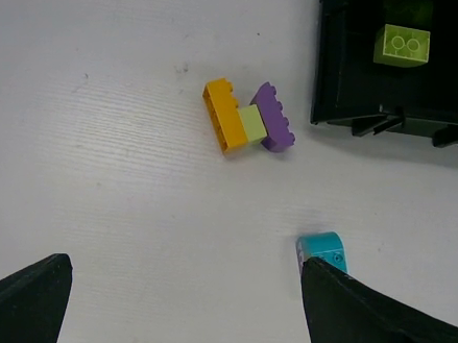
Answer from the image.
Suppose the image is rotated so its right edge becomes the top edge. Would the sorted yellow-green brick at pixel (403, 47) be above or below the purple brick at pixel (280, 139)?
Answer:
above
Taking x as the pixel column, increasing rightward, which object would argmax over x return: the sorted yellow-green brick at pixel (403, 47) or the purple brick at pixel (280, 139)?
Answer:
the sorted yellow-green brick
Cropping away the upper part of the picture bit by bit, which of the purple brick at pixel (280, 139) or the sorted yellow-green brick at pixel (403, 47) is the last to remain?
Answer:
the purple brick
